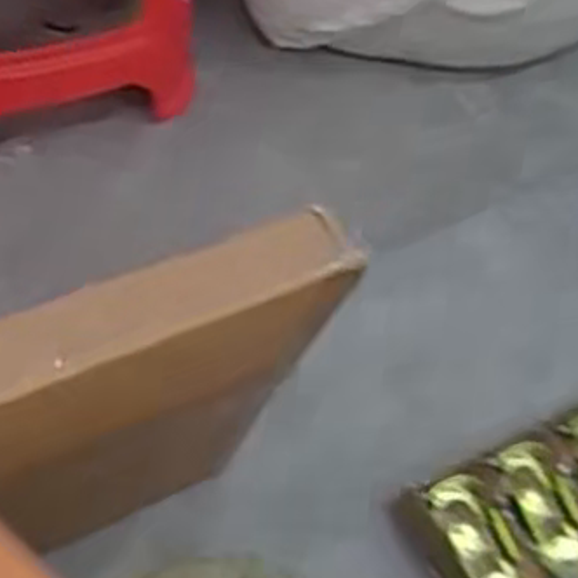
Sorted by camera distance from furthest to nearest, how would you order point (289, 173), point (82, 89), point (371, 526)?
1. point (289, 173)
2. point (82, 89)
3. point (371, 526)

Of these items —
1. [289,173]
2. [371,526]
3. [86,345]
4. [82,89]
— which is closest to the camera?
[86,345]

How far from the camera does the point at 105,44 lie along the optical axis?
120.9 centimetres

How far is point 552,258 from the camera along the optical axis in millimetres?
1321

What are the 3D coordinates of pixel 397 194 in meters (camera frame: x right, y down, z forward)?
(0.137, -0.120, 1.421)

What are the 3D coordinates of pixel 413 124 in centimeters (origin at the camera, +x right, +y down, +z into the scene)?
(15.7, -20.9, 142.3)

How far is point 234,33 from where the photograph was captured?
1386 millimetres

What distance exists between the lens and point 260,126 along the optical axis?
1.392 meters

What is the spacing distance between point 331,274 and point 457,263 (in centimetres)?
60.5

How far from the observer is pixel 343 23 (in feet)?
4.468

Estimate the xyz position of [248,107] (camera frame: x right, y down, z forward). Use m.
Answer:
(-0.051, -0.226, 1.380)

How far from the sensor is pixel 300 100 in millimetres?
1406

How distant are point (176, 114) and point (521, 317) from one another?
18.82 inches

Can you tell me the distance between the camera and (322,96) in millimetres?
1413

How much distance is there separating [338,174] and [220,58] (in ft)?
0.686

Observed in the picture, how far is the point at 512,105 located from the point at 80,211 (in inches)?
22.39

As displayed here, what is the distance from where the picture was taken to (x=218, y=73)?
1.373 m

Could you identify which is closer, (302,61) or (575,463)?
(575,463)

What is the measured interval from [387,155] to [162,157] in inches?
11.13

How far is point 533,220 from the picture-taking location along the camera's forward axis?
1.328 metres

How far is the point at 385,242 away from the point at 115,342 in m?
0.660

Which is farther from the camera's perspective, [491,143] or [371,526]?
[491,143]

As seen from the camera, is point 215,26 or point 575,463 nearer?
point 575,463
